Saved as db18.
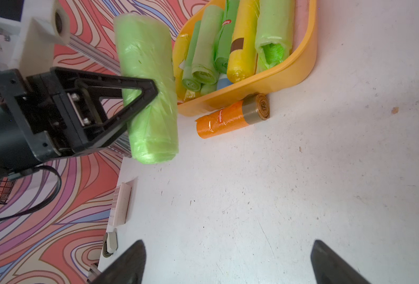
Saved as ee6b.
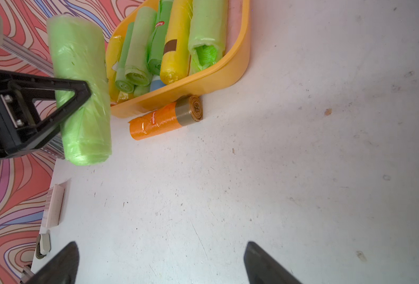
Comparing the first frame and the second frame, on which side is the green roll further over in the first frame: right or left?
Right.

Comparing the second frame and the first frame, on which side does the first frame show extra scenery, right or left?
Left.

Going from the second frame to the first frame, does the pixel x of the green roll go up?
Yes.

